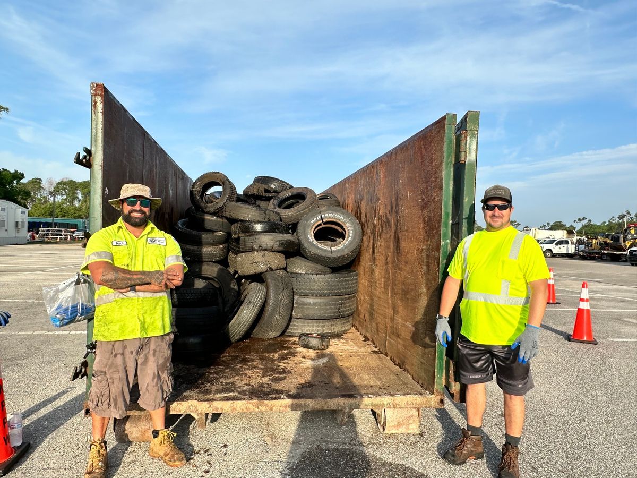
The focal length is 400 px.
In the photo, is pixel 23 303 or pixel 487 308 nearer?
pixel 487 308

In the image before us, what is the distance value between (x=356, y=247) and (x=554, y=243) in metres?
35.8

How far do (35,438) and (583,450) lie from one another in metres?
4.29

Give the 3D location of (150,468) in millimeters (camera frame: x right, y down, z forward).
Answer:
(-1144, 1563, 2750)

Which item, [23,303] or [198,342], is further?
[23,303]

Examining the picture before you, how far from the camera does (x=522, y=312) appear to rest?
2789mm

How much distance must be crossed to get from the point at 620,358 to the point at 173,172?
6891mm

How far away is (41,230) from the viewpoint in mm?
46094

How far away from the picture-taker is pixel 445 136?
2.99m

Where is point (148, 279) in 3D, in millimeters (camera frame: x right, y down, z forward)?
(-1125, 266, 2680)

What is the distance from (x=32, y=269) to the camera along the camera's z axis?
50.3 ft

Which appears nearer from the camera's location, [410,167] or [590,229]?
[410,167]

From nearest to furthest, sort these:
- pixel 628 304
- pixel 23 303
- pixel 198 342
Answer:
pixel 198 342 < pixel 23 303 < pixel 628 304

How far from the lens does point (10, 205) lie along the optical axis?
113ft

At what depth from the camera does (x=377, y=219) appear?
4602 millimetres

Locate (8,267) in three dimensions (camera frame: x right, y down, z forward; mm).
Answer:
(-11841, 1106, 15445)

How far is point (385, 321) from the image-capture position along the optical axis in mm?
4156

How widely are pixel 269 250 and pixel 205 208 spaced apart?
165 centimetres

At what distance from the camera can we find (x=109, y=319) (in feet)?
8.81

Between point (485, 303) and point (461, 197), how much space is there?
0.78 metres

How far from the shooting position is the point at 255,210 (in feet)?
18.3

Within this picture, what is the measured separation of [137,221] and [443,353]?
95.1 inches

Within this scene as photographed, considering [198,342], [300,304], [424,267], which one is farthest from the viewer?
[300,304]
